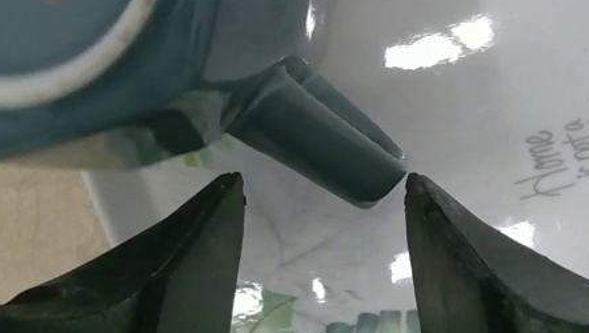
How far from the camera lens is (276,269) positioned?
0.200m

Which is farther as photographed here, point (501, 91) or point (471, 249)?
point (501, 91)

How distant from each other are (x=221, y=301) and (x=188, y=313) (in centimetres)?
2.8

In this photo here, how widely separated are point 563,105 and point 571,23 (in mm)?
26

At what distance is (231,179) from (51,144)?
62 millimetres

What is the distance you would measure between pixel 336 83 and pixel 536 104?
0.213 feet

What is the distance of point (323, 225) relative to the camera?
195 millimetres

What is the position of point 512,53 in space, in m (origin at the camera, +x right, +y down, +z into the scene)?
(0.070, -0.036, 0.178)

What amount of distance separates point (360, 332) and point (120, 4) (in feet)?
0.522

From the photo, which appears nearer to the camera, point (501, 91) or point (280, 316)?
point (501, 91)

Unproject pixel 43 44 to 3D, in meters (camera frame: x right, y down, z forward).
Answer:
(-0.031, -0.015, 0.072)

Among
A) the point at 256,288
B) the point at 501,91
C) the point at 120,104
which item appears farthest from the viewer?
the point at 256,288

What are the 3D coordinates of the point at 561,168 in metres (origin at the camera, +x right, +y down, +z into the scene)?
(0.088, 0.001, 0.185)

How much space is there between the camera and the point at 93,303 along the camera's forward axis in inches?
2.86

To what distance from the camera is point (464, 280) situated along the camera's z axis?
90 mm

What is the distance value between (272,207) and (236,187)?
0.060 meters

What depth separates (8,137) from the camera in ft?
0.252

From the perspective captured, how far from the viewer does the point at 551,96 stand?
0.180 m

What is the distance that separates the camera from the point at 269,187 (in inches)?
7.60

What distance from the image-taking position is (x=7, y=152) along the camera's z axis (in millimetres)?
79

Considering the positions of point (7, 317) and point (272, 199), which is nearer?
point (7, 317)

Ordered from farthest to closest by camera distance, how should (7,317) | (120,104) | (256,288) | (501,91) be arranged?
(256,288)
(501,91)
(120,104)
(7,317)

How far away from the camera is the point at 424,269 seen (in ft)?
0.406
